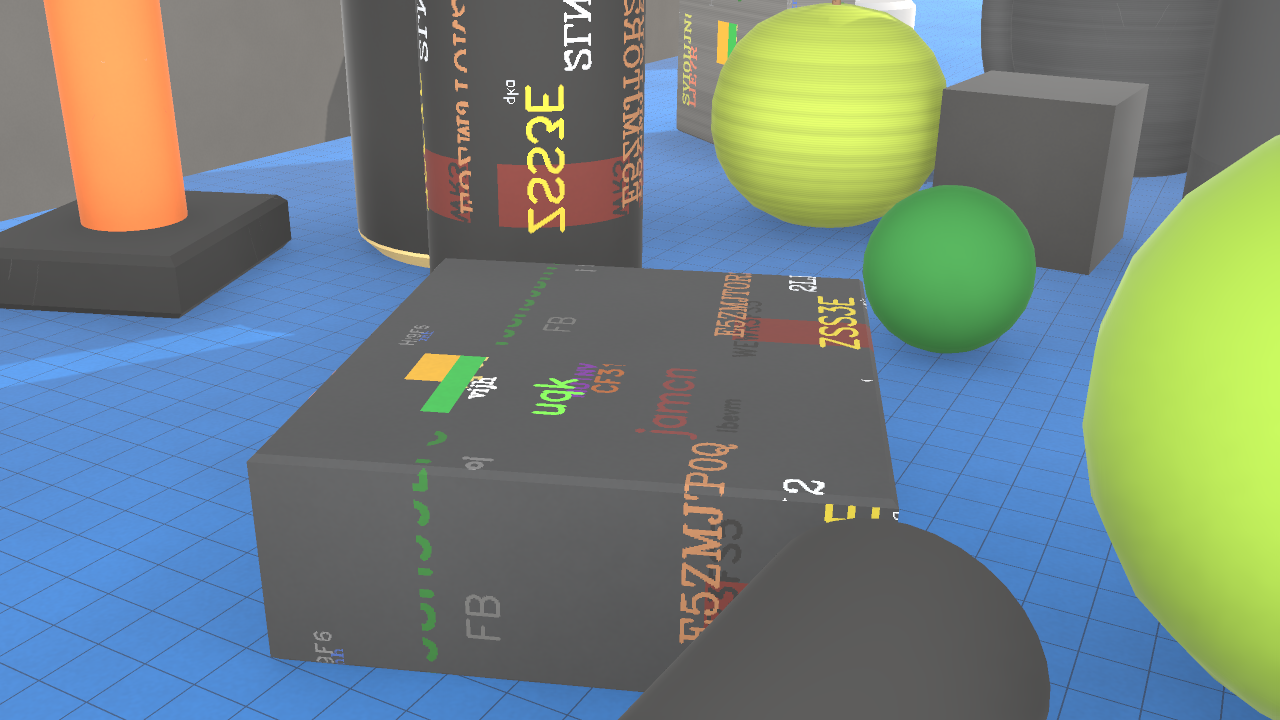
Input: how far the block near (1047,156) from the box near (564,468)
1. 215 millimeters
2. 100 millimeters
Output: 1
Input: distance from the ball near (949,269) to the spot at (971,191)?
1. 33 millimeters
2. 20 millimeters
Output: 2
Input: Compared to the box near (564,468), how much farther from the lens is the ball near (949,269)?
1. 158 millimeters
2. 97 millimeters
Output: 2
